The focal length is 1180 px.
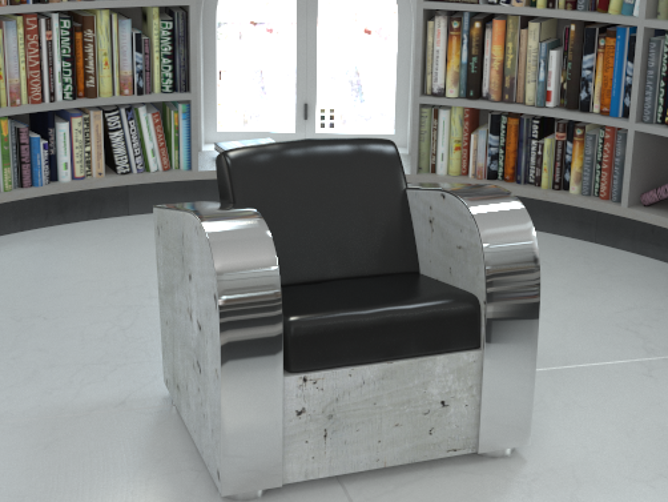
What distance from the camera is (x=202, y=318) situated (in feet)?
9.19

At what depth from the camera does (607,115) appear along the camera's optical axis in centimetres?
461

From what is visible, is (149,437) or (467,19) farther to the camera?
(467,19)

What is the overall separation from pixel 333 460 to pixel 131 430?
0.61 m

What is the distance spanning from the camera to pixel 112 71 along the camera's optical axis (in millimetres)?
4781

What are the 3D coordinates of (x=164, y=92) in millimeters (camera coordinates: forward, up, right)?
(4874, 660, -707)

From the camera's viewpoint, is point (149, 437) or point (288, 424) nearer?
point (288, 424)

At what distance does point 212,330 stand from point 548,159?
7.97ft

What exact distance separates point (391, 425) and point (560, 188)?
2.18 metres

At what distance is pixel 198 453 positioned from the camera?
9.99 feet

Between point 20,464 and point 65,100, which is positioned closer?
point 20,464

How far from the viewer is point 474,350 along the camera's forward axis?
2919 mm

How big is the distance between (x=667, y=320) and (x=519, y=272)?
1.28 m

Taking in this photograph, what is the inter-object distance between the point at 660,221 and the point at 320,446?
2.17 metres

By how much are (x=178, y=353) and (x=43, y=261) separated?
1.47 m

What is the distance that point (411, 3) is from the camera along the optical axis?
5118 mm

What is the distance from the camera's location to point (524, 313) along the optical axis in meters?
2.93

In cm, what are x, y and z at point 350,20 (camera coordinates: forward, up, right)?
(3048, 599, 43)

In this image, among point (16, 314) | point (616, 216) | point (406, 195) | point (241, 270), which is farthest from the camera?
point (616, 216)

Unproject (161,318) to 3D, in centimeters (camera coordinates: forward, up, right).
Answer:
(330, -19, -48)

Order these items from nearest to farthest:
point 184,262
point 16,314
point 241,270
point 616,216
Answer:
1. point 241,270
2. point 184,262
3. point 16,314
4. point 616,216

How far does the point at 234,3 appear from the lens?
96.2 ft

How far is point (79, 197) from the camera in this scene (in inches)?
190
